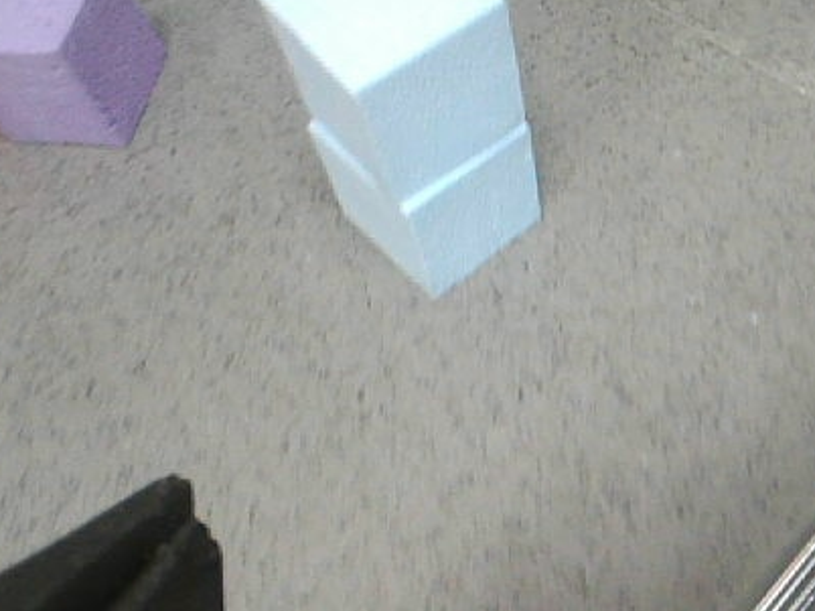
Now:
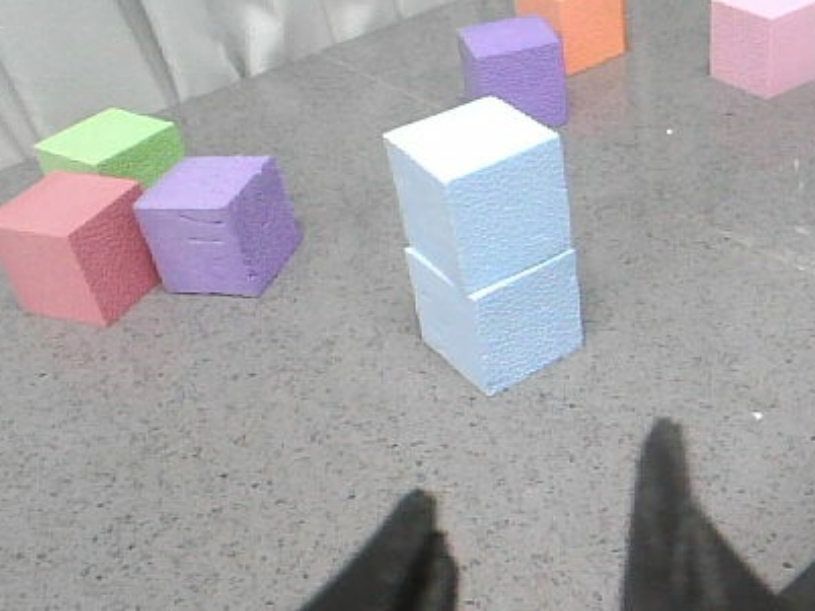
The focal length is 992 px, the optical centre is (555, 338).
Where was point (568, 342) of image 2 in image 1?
[523, 222]
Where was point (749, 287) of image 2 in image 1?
[738, 121]
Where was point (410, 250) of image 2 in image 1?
[315, 124]
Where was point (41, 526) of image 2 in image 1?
out of view
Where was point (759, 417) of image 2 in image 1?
[755, 319]
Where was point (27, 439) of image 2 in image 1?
out of view
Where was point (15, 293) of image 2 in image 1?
out of view
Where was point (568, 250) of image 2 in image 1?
[519, 117]
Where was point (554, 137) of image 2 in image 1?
[497, 2]
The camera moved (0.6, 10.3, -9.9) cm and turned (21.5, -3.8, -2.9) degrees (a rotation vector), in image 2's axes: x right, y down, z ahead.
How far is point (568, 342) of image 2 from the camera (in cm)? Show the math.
In image 1: (523, 222)
Lens distortion: small
Corrected for the turn = (523, 222) rotated by (-21.5, 3.8, 2.9) degrees = (586, 601)
Disparity in y = 601 − 342 = 259 px
Pixels from centre = 601 − 338 = 263 px
Depth = (focal length × move down − pixels from centre × move ahead) / disparity = (992 × 10.3 − 263 × (-9.9)) / 259 = (10217.6 − (-2603.7)) / 259 = 12821.3 / 259 = 49.5 cm
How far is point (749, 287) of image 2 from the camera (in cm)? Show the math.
In image 1: (738, 121)
Lens distortion: small
Corrected for the turn = (738, 121) rotated by (-21.5, 3.8, 2.9) degrees = (807, 509)
Disparity in y = 509 − 287 = 222 px
Pixels from centre = 509 − 338 = 171 px
Depth = (focal length × move down − pixels from centre × move ahead) / disparity = (992 × 10.3 − 171 × (-9.9)) / 222 = (10217.6 − (-1692.9)) / 222 = 11910.5 / 222 = 53.7 cm
